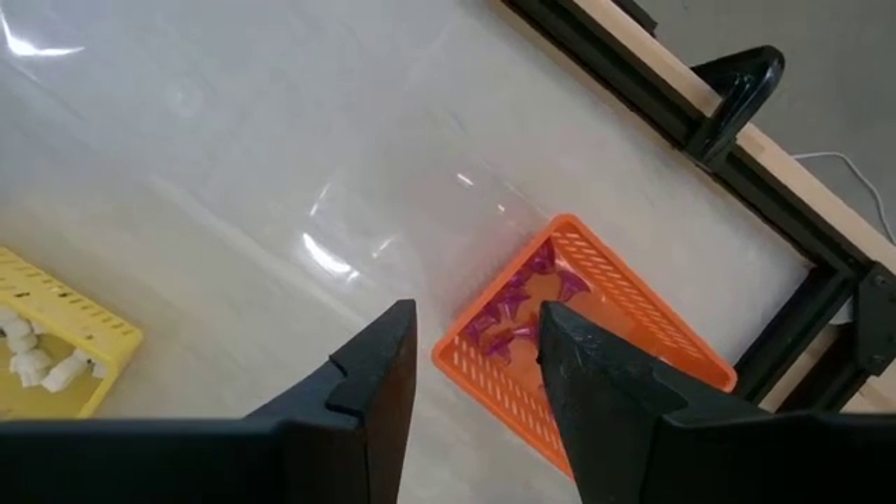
Q: in the end effector's frame, how should the end effector translate to align with the black clamp at pixel (742, 74)? Answer in a sentence. It needs 0.173m to the right and 0.059m up.
Work out how far left or right the orange basket at pixel (567, 270) is from the claw. Tell me briefly. Roughly 0.072m to the right.
Report the depth value at the yellow basket at pixel (81, 326). Answer in a sentence. The camera is 0.254m from the yellow basket at pixel (81, 326).
distance left right from fingers to the yellow basket at pixel (81, 326)? Tell me briefly. 0.214m to the left, more or less.
How far must I push the gripper forward so the fingertips line up with the black clamp at pixel (742, 74)? Answer in a sentence. It's 0.205m.
